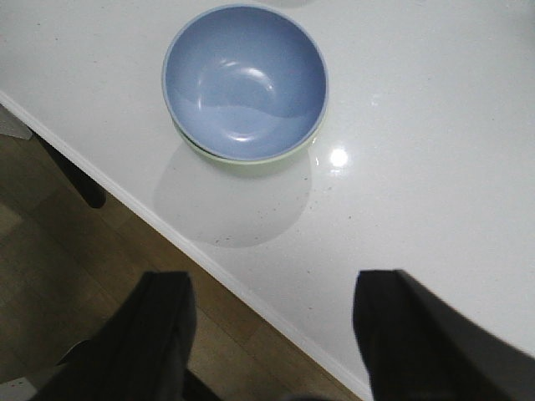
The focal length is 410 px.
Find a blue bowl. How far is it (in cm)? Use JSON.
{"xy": [244, 77], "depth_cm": 39.1}
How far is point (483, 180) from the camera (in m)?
0.37
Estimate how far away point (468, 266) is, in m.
0.33
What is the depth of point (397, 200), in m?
0.36
